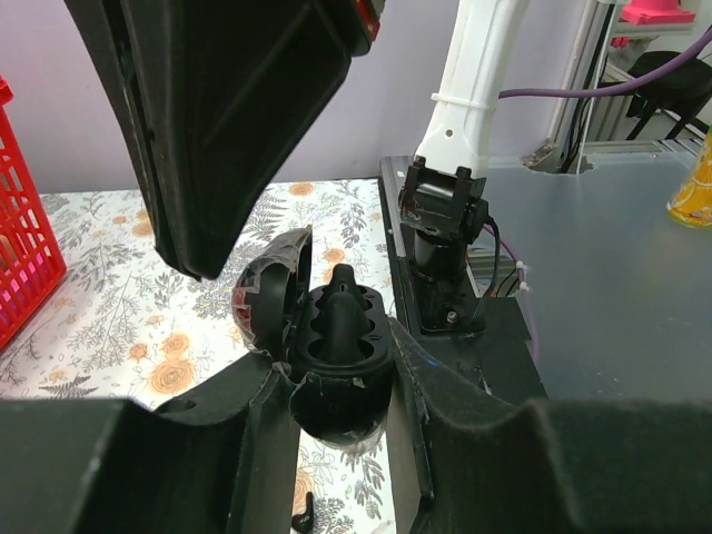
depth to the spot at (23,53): 24.2 in
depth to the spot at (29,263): 19.1 in
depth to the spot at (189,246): 4.6 in
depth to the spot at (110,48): 4.1 in
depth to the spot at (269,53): 4.5 in
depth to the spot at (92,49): 4.3 in
